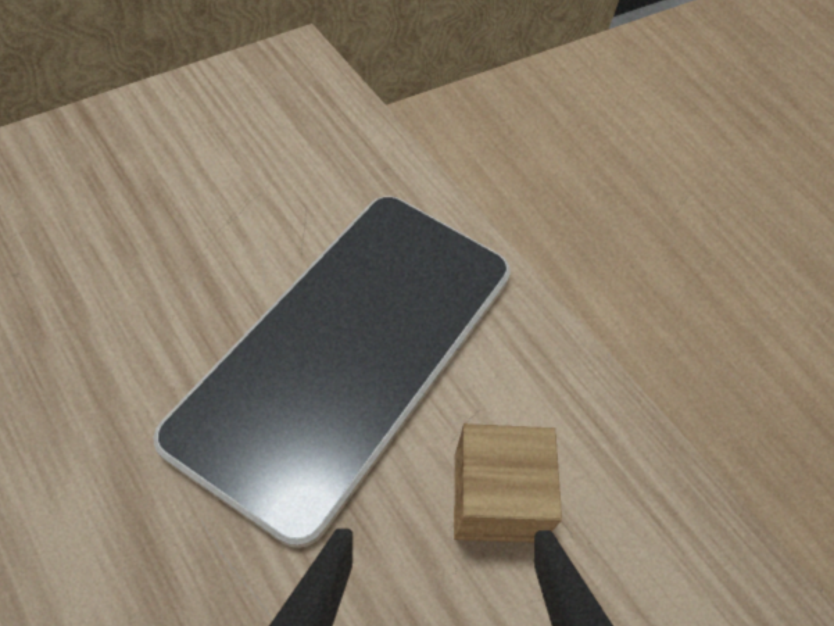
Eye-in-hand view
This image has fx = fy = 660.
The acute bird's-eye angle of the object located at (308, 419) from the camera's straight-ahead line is 29°.
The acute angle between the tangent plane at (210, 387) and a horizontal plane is 1°.
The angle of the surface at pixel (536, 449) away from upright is 90°.
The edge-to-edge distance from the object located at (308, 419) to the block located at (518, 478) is 2 cm.
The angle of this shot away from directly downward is 32°.
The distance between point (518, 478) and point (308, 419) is 8 cm.
